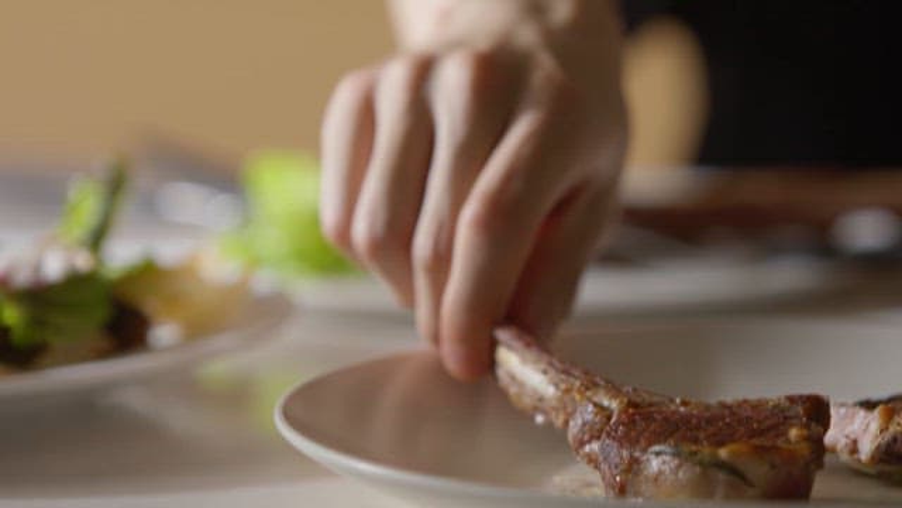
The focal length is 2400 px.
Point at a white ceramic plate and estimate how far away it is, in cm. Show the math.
Position in the image: (626, 288)
Opposite edges: (300, 301), (842, 280)
Span in pixels = √((842 - 300)² + (301 - 280)²) = 542 px
Actual span ≈ 23.8 cm
Depth = focal length · actual span / span in pixels = 2400 · 23.8 / 542 = 105.4 cm
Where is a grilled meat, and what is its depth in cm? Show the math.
Position in the image: (670, 432)
Opposite edges: (501, 384), (819, 469)
Span in pixels = √((819 - 501)² + (469 - 384)²) = 329 px
Actual span ≈ 8.9 cm
Depth = focal length · actual span / span in pixels = 2400 · 8.9 / 329 = 64.9 cm
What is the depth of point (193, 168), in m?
1.429
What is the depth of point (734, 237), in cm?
124.9
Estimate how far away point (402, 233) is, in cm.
79.4
